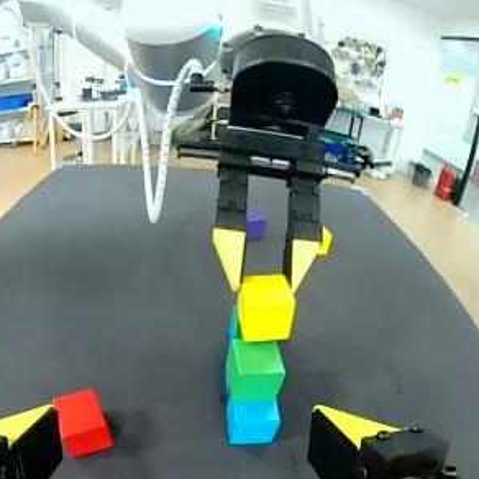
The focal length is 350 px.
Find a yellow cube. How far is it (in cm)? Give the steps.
Position in the image: (264, 294)
Edges: (266, 276), (266, 340)
Apparent size = 340 - 276 = 64 px
True size ≈ 4.0 cm
Distance = focal length × true size / apparent size = 350 × 4.0 / 64 = 21.9 cm
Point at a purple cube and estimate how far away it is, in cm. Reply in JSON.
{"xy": [258, 228], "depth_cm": 44.8}
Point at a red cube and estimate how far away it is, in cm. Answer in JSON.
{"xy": [82, 424], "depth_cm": 19.2}
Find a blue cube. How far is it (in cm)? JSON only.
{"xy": [255, 420], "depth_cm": 20.8}
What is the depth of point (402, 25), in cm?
287.6
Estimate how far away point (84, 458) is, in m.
0.201
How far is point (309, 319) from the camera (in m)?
0.335
